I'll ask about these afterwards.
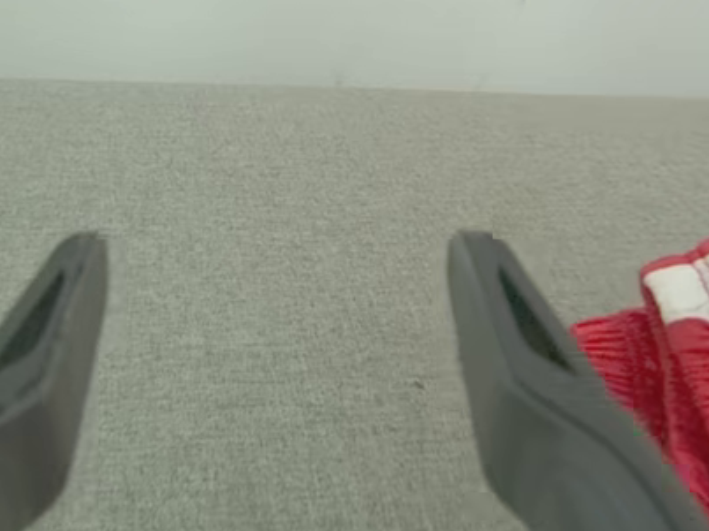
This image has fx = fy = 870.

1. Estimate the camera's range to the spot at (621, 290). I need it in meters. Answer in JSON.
{"result_m": 0.28}
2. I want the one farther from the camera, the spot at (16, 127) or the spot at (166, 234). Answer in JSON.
{"result": "spot at (16, 127)"}
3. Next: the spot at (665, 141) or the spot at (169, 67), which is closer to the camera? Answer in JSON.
{"result": "spot at (665, 141)"}
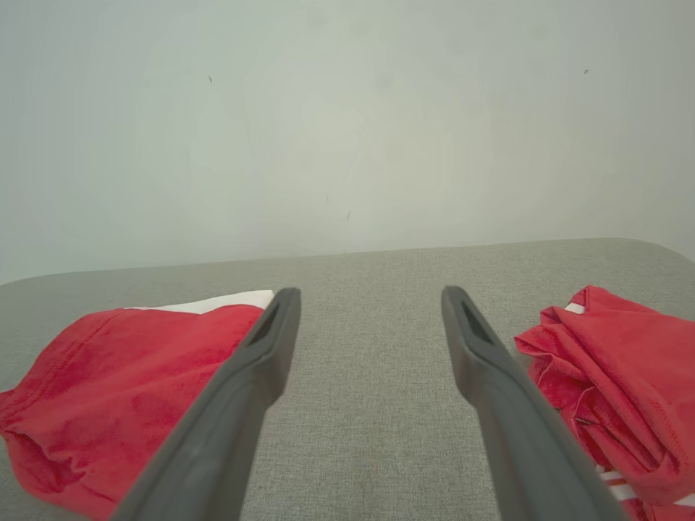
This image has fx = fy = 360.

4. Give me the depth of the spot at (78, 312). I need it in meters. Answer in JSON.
{"result_m": 0.43}
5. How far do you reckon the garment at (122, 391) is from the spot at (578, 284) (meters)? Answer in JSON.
{"result_m": 0.41}
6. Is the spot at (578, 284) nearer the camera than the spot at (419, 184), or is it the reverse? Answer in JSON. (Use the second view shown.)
{"result": "spot at (578, 284)"}
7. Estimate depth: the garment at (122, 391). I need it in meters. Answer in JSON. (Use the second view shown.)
{"result_m": 0.25}
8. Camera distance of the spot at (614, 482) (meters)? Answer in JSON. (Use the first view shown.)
{"result_m": 0.08}
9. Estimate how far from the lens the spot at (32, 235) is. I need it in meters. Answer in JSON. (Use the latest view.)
{"result_m": 0.75}
